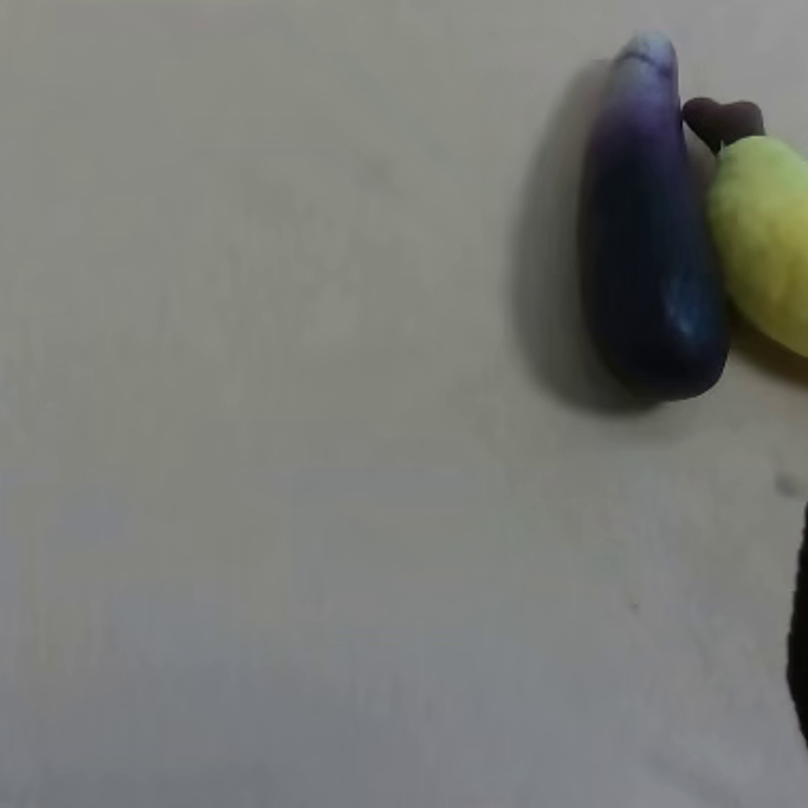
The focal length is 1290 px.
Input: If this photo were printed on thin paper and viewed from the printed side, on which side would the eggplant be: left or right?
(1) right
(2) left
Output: (1) right
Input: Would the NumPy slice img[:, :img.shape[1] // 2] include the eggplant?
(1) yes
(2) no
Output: (2) no
